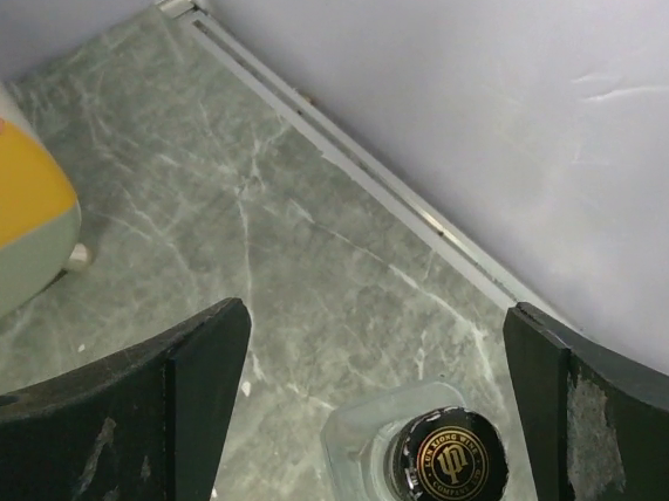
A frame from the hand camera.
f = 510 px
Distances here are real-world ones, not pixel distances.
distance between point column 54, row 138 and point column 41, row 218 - 19 cm.
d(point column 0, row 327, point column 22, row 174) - 17 cm.
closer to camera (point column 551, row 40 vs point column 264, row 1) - Point column 551, row 40.
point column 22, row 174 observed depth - 32 cm.
